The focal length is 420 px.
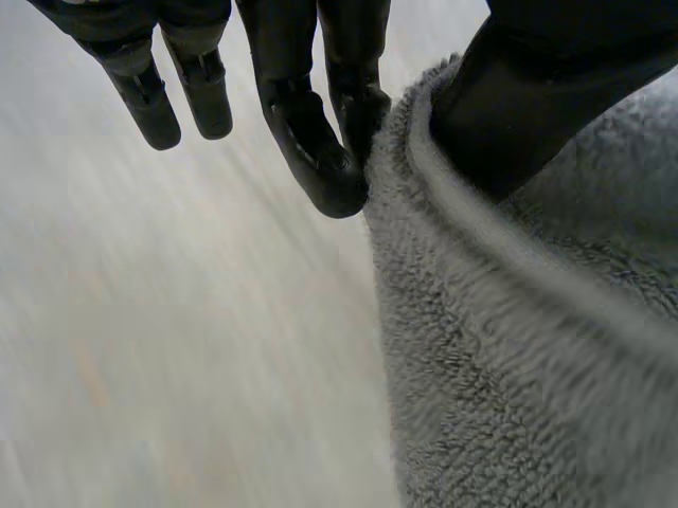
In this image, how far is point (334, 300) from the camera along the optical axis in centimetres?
60.6

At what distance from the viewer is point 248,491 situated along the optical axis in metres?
0.51

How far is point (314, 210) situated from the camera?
0.66m

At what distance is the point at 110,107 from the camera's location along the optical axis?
72.0cm

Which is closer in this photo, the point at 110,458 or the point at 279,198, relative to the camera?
the point at 110,458

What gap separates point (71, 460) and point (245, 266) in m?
0.33

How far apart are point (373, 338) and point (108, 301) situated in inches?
15.12

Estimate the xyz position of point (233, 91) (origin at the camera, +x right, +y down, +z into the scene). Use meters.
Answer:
(-0.191, -0.299, 0.744)

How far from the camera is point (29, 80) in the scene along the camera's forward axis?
0.73 meters

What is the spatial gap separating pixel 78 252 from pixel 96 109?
0.27 metres

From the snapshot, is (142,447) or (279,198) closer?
(142,447)

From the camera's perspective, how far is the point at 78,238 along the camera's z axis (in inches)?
24.77

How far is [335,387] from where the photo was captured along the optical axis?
56.1cm

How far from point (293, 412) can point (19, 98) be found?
71.6 centimetres

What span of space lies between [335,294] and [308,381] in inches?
5.03

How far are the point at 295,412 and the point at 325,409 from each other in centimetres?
4.1

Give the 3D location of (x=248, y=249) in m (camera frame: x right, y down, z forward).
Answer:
(-0.139, -0.013, 0.631)

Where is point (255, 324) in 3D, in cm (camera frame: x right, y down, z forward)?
(-11.9, 9.5, 58.9)

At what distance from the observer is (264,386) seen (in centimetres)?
55.8

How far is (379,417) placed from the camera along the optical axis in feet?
1.80
